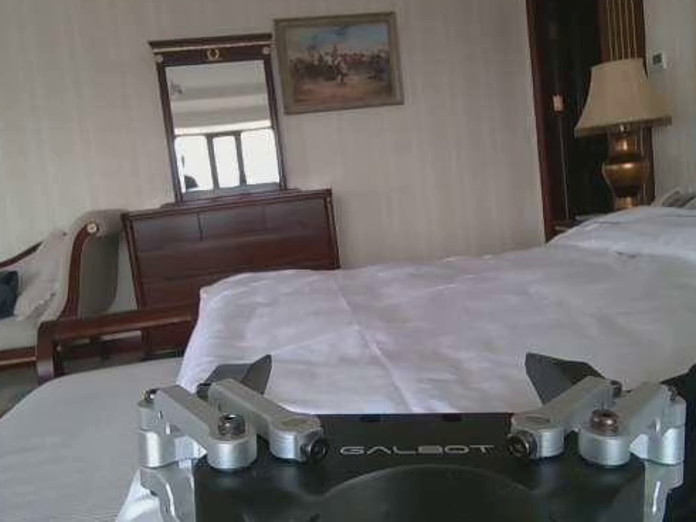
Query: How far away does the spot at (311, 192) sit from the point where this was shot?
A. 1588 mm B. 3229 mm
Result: B. 3229 mm
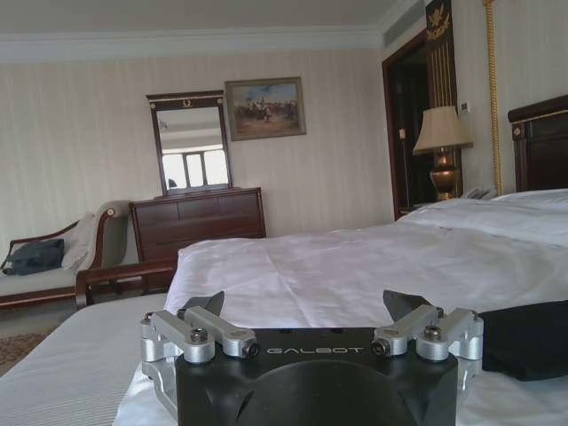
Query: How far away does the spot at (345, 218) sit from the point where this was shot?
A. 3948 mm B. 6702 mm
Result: A. 3948 mm
